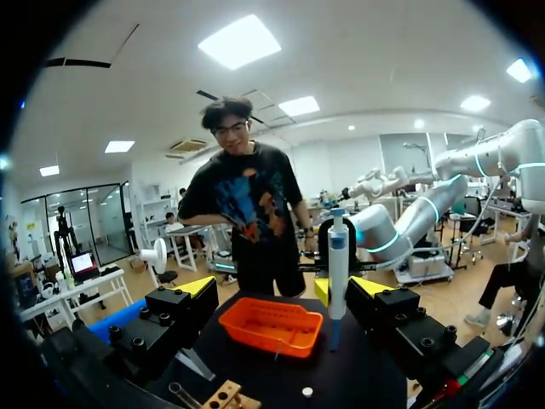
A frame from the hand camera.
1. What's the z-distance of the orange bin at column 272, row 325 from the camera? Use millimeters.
Around 540 millimeters
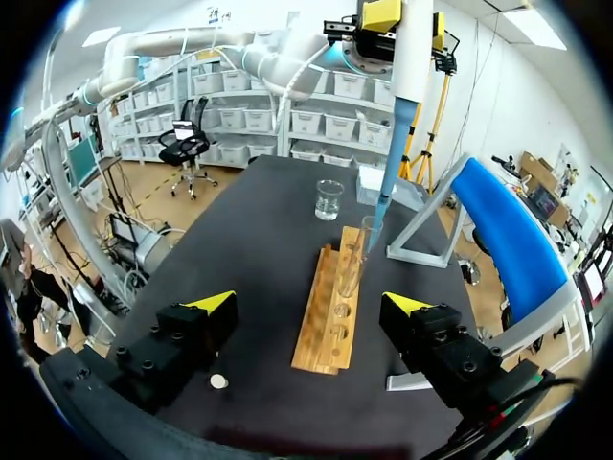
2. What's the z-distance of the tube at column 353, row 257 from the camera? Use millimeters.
Around 211 millimeters
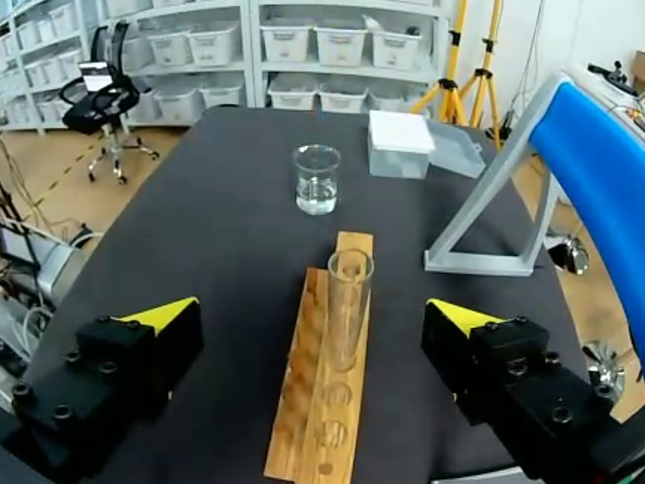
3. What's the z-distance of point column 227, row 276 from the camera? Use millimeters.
Around 380 millimeters
